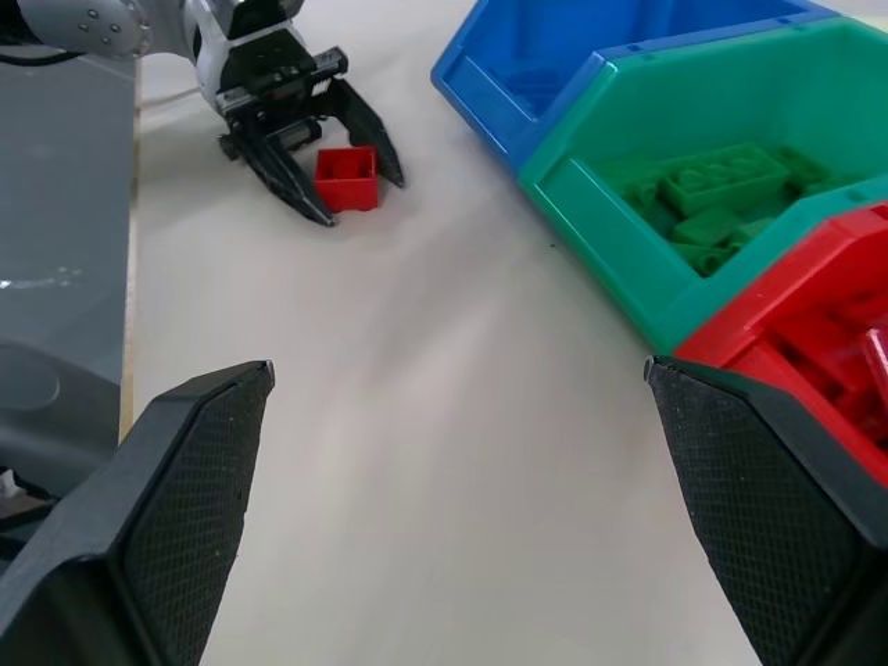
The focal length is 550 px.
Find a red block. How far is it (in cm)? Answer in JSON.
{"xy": [347, 183], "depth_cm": 28.9}
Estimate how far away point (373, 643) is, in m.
0.168
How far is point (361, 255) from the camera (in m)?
0.289
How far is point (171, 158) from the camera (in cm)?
35.4
